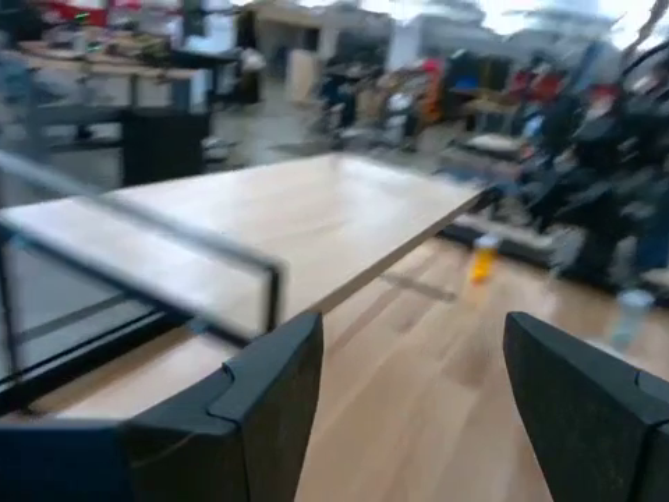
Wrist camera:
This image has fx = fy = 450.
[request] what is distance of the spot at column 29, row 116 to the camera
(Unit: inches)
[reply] 118.7 inches from the camera.
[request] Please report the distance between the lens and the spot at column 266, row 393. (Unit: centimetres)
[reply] Depth: 6.8 centimetres.
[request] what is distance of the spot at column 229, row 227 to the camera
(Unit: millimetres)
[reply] 300 millimetres.
